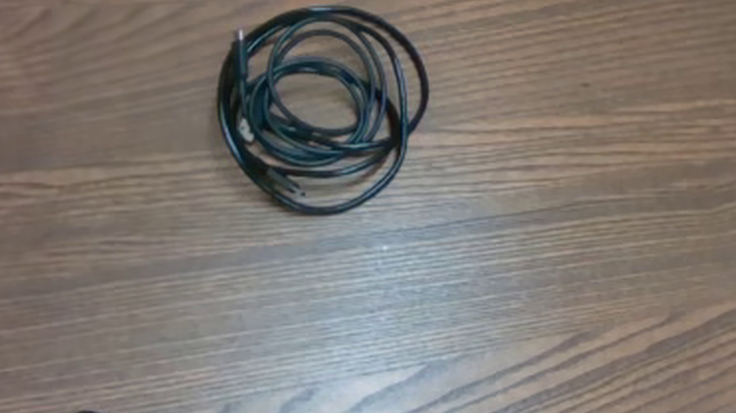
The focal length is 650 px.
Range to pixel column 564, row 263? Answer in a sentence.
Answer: From the lens, pixel column 564, row 263 is about 43.3 cm away.
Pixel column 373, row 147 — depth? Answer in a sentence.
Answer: Measured from the camera, pixel column 373, row 147 is 44.3 cm away.
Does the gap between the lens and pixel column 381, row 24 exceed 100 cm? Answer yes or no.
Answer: No
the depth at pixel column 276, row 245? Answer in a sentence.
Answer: The distance between the lens and pixel column 276, row 245 is 41.6 cm.
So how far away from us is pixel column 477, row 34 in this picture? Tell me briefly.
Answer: The depth at pixel column 477, row 34 is 50.0 cm.
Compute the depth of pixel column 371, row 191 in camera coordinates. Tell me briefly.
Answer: Pixel column 371, row 191 sits 43.3 cm from the camera.
